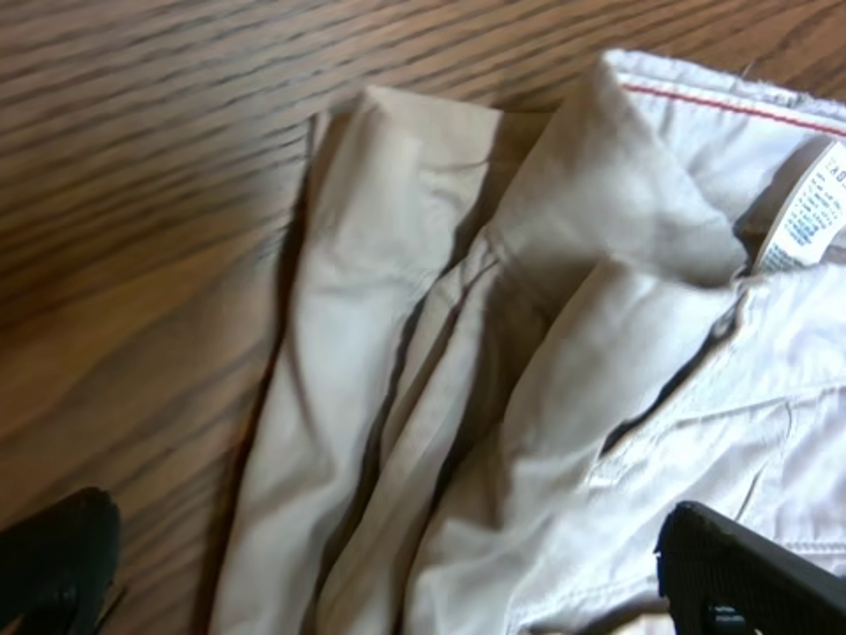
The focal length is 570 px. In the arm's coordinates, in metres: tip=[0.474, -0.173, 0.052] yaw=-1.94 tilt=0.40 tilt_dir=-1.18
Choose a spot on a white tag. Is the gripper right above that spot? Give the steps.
White tag: pixel (832, 196)
Going straight down, the gripper lands at: (325, 411)
Gap right in the image ≈ 0.158 m
Gap up in the image ≈ 0.057 m
Image right, in the arm's axes = (cos(yaw), sin(yaw)) = (cos(-1.94), sin(-1.94)) = (-0.361, -0.933)
Image up, in the arm's axes = (-sin(yaw), cos(yaw)) = (0.933, -0.361)
Move = gap right · image right + gap up · image up = 0.158 · (-0.361, -0.933) + 0.057 · (0.933, -0.361) = (-0.004, -0.168) m
Target = tip + move = (0.474, -0.173) + (-0.004, -0.168) = (0.470, -0.341) m
Distance to move = √((-0.004)² + (-0.168)²) = 0.168 m
Lined up (within 0.02 m)? 0.168 ≥ 0.02, so no
